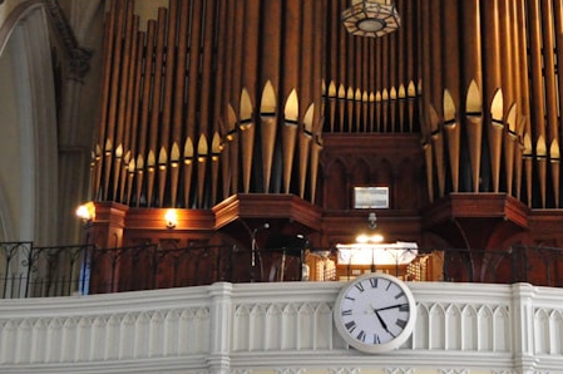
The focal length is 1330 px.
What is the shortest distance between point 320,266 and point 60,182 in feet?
17.4

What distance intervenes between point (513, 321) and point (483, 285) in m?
0.43

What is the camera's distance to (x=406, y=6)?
52.9 feet

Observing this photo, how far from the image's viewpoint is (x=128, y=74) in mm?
15897

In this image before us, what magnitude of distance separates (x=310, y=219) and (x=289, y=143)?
0.85 meters

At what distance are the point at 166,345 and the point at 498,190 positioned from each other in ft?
13.3

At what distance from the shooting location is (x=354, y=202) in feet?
51.0

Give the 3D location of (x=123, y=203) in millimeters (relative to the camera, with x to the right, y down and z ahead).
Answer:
(-1780, 185, 15254)

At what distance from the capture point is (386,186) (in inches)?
610

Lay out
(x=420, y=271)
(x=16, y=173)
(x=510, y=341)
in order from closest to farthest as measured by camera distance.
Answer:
(x=510, y=341) < (x=420, y=271) < (x=16, y=173)

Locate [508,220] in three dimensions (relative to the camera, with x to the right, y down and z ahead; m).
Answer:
(2.44, 0.36, 14.18)

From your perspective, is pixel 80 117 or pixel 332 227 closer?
pixel 332 227

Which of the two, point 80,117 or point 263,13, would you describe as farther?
point 80,117

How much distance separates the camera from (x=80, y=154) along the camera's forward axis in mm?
18597

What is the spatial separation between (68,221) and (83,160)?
2.85ft

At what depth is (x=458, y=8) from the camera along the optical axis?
15.3m

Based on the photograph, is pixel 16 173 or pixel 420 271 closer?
pixel 420 271

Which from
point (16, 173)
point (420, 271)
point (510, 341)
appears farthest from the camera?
point (16, 173)

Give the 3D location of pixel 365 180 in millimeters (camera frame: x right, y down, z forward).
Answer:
(988, -80, 15615)

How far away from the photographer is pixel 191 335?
12.5 metres

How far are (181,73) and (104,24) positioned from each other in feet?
9.10

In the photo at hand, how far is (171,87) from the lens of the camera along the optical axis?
15.7m

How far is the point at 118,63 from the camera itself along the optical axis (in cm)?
1600
